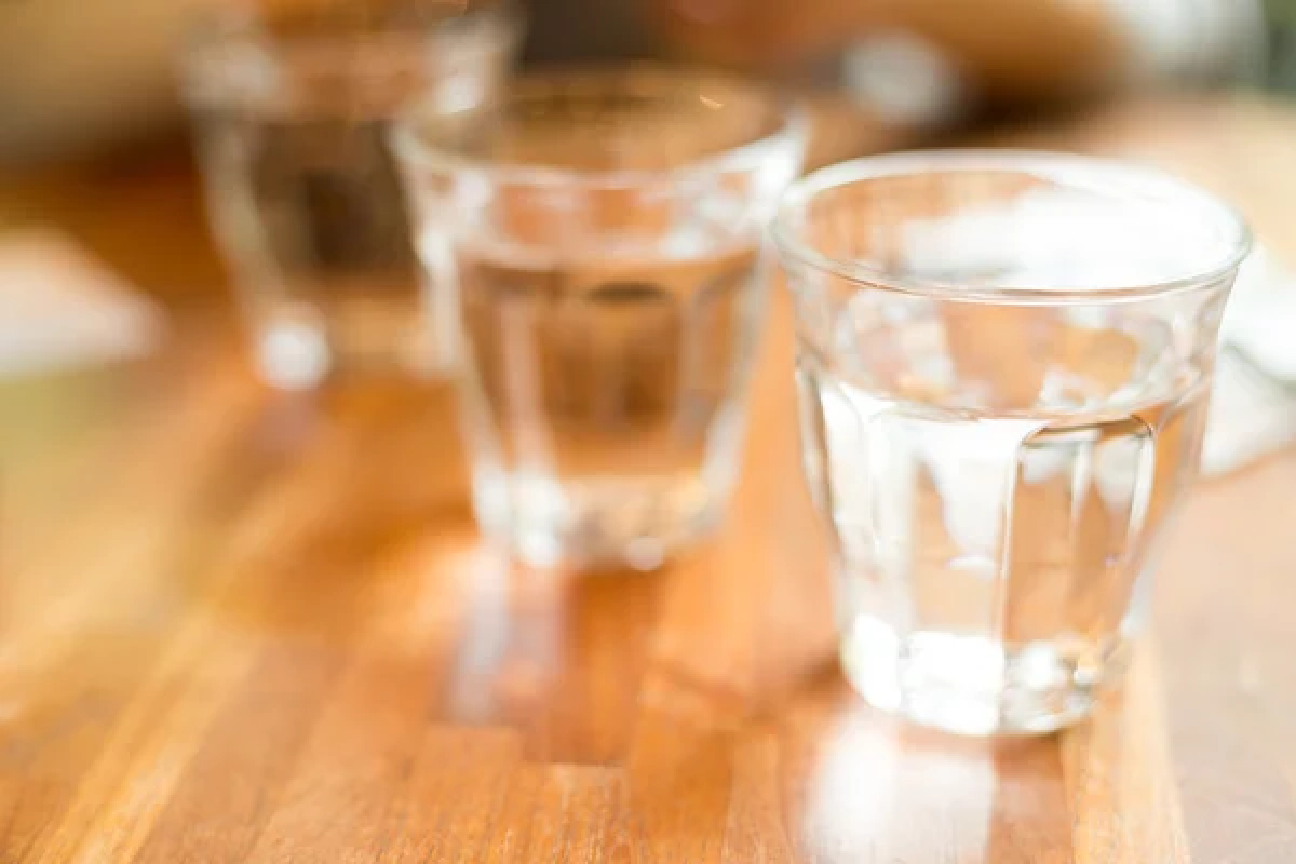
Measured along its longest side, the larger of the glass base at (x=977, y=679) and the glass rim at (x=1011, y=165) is the glass rim.
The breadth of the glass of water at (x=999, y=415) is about 0.069 m.
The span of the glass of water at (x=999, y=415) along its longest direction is 0.100 m.
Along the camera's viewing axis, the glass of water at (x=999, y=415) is 0.414 m out.
